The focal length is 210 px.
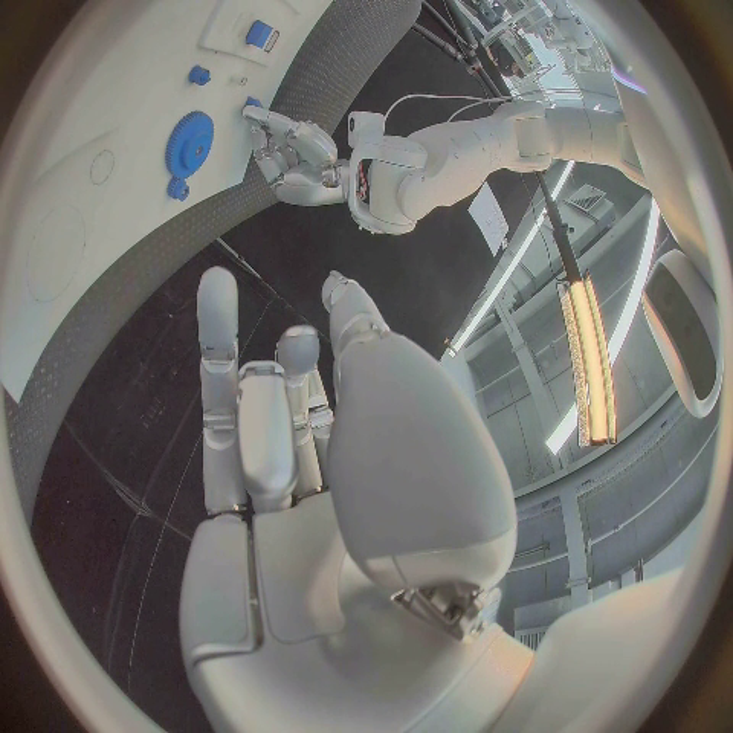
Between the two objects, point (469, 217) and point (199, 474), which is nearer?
point (199, 474)

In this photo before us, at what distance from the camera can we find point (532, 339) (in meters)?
2.277

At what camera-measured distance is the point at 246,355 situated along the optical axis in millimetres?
759

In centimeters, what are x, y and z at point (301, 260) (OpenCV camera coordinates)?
(-27.5, -39.4, 89.5)

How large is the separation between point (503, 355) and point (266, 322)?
9.902 feet

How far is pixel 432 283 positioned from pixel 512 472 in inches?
87.15

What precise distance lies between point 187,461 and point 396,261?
3.676 ft

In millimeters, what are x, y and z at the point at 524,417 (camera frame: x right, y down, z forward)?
(2101, 534, 2124)

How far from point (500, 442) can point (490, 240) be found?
212.5 centimetres

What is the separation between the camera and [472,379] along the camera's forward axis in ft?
8.942

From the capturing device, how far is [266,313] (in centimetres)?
88.1

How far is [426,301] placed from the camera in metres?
1.091

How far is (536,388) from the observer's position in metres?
1.687

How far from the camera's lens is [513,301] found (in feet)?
8.381

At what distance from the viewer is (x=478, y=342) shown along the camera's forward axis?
9.820 feet

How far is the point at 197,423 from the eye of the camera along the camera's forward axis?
57.9 cm

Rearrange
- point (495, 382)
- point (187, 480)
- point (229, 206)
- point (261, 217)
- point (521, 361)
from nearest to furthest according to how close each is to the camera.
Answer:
point (229, 206) → point (187, 480) → point (261, 217) → point (521, 361) → point (495, 382)

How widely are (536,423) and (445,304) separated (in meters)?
2.087

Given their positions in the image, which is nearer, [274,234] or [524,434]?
[274,234]

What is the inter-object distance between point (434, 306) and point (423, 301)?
0.075 meters

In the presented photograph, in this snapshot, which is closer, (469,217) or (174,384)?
(174,384)

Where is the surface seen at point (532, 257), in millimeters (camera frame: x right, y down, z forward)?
(2562, -1297, 2288)

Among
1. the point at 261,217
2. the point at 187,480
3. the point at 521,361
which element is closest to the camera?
the point at 187,480
